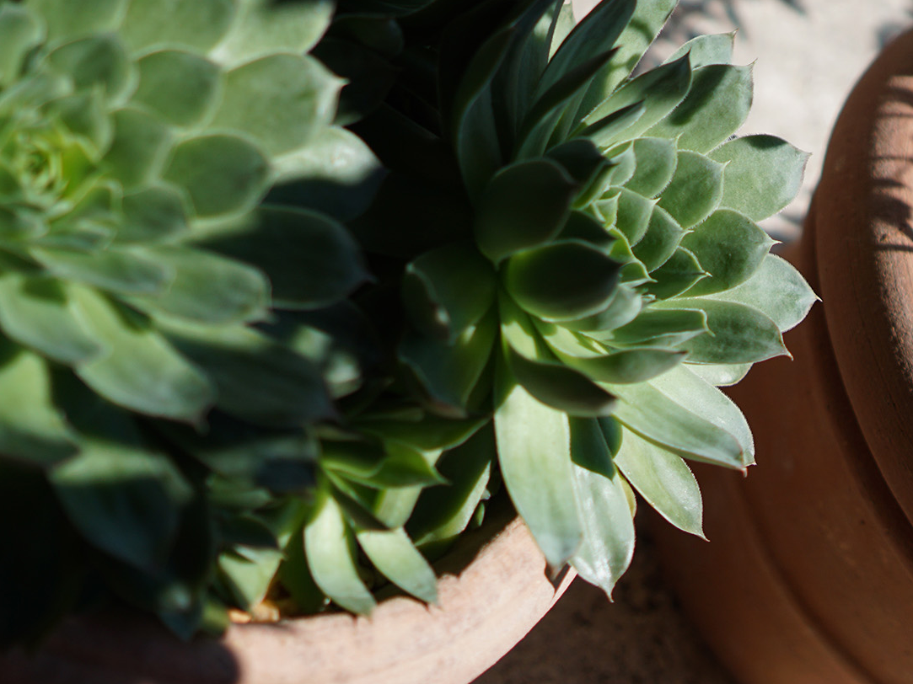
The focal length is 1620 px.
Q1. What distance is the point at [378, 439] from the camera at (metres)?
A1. 0.302 metres.

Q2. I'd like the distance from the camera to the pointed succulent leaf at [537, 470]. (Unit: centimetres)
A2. 30.5 centimetres.

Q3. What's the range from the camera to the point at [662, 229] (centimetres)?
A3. 31.4 centimetres.

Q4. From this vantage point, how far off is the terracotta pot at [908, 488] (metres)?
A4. 0.377 metres.

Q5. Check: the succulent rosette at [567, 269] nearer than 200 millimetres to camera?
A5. No.

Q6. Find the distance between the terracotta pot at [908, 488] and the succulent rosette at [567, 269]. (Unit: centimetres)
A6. 12.9 centimetres.

